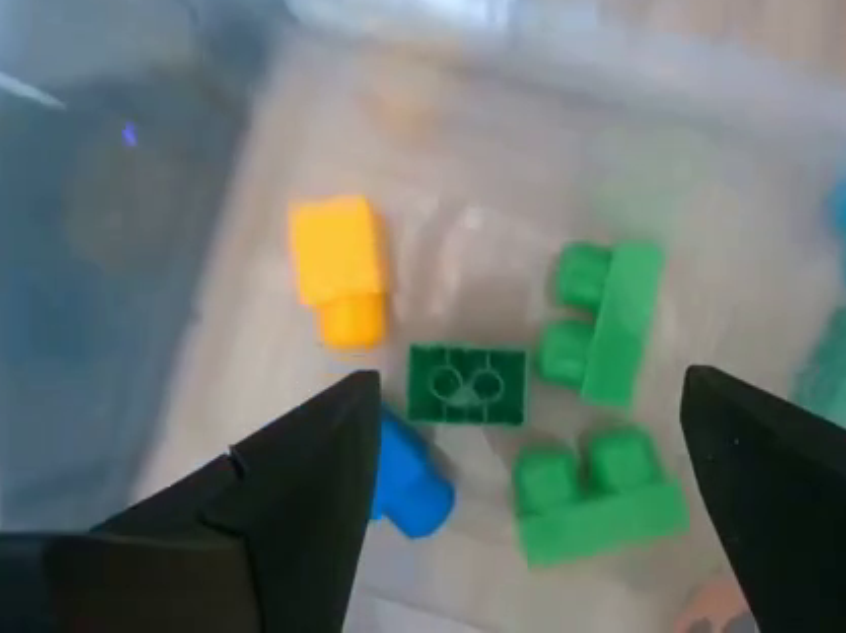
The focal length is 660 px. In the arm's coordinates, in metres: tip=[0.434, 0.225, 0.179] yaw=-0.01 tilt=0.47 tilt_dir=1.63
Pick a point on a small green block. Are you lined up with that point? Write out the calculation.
Small green block: at (467, 386)
Going straight down, the gripper lands at: (509, 368)
Error right in the image ≈ -0.016 m
Error up in the image ≈ -0.007 m
Image right, in the arm's axes = (cos(yaw), sin(yaw)) = (cos(-0.01), sin(-0.01)) = (1.000, -0.010)
Image up, in the arm's axes = (-sin(yaw), cos(yaw)) = (0.010, 1.000)
Move = error right × image right + error up × image up = -0.016 × (1.000, -0.010) + (-0.007) × (0.010, 1.000) = (-0.016, -0.007) m
Target = tip + move = (0.434, 0.225) + (-0.016, -0.007) = (0.418, 0.218) m
Length of the move = √((-0.016)² + (-0.007)²) = 0.017 m
Lined up (within 0.02 m)? 0.017 < 0.02, so yes
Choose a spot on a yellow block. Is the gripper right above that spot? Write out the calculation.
Yellow block: at (339, 268)
Going straight down, the gripper lands at: (509, 368)
Error right in the image ≈ -0.064 m
Error up in the image ≈ 0.038 m
Image right, in the arm's axes = (cos(yaw), sin(yaw)) = (cos(-0.01), sin(-0.01)) = (1.000, -0.010)
Image up, in the arm's axes = (-sin(yaw), cos(yaw)) = (0.010, 1.000)
Move = error right × image right + error up × image up = -0.064 × (1.000, -0.010) + 0.038 × (0.010, 1.000) = (-0.064, 0.039) m
Target = tip + move = (0.434, 0.225) + (-0.064, 0.039) = (0.370, 0.264) m
Length of the move = √((-0.064)² + 0.039²) = 0.075 m
Lined up (within 0.02 m)? 0.075 ≥ 0.02, so no
